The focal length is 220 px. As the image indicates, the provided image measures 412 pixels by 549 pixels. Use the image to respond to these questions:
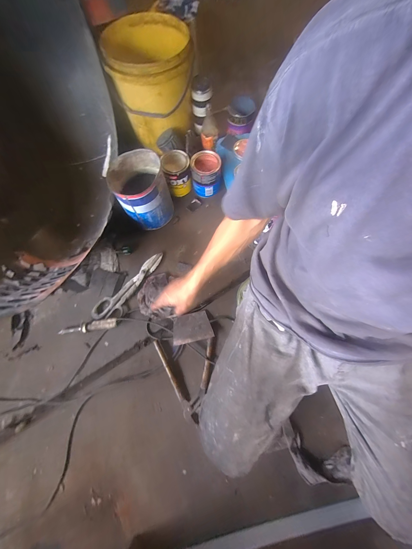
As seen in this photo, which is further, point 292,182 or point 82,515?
point 82,515

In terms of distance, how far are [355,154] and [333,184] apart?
2.9cm

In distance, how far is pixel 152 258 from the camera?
0.729 metres

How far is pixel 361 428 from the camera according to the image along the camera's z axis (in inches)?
15.91

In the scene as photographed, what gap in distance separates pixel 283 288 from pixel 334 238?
0.167 meters

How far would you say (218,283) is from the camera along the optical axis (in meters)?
0.716

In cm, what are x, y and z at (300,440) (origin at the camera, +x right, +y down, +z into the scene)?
(24.6, 43.2, 56.0)

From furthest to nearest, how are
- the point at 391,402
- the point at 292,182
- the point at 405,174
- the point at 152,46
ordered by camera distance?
the point at 152,46, the point at 391,402, the point at 292,182, the point at 405,174

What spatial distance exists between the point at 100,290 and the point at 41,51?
0.743 metres

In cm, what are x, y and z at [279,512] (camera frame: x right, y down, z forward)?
(17.7, 57.7, 52.2)

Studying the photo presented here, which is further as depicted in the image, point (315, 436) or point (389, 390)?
point (315, 436)

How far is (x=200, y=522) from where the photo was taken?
51.6cm

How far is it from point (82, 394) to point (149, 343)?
0.222 meters

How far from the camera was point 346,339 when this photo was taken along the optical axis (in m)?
0.380

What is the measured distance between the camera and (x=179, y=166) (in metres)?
0.776

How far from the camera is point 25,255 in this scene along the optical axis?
2.143ft

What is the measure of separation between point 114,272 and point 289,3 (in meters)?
1.845

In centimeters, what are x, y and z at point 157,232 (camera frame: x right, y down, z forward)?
(-17.7, -15.1, 77.9)

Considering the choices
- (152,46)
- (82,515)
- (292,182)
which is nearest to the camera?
(292,182)

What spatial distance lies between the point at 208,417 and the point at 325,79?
1.725ft

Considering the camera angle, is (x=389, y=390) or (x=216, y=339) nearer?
(x=389, y=390)

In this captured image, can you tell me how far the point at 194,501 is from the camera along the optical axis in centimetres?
53.1

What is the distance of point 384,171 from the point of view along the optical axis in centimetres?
15.9
